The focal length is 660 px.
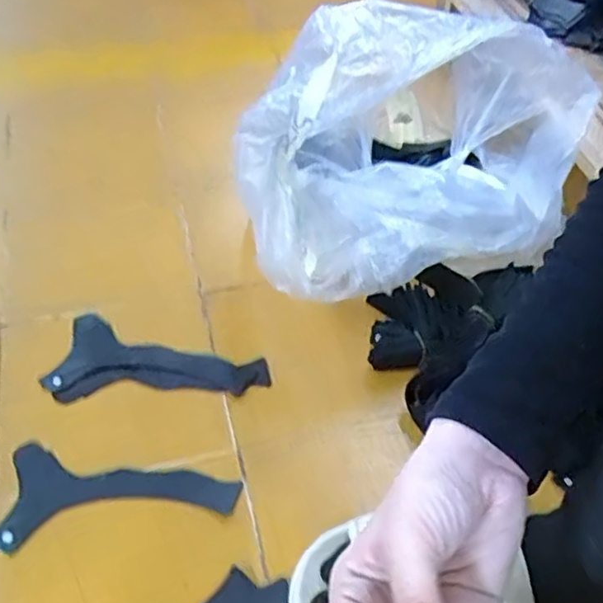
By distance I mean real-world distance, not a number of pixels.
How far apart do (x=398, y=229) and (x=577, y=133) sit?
0.256 meters

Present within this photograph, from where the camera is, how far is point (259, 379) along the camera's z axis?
635 mm

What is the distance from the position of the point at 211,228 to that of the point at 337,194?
0.210 meters

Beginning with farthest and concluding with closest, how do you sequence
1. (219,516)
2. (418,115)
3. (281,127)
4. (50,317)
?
(418,115) → (50,317) → (281,127) → (219,516)

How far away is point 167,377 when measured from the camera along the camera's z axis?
2.086ft

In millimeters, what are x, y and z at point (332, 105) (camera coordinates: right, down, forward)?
(30, -179, 624)

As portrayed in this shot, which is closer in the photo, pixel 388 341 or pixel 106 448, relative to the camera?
pixel 106 448

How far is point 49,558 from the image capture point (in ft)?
1.693

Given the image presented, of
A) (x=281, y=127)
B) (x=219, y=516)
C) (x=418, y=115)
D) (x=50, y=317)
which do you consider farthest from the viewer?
(x=418, y=115)

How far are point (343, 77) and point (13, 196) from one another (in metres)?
0.609

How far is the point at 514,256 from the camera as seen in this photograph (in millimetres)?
682

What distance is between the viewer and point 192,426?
59.7cm

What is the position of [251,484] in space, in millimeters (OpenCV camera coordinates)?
(-42, 154, 551)

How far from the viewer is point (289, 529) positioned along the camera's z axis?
530 millimetres

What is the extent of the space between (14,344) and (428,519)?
0.511 metres

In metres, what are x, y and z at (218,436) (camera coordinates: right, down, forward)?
(-0.074, 0.121, 0.588)

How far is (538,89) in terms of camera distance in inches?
28.15

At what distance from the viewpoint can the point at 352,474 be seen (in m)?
0.564

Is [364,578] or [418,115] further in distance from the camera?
[418,115]

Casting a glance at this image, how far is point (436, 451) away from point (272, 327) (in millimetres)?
415

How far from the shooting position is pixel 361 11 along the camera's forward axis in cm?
66.9

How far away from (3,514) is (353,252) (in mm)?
367

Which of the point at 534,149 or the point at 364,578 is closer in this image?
the point at 364,578
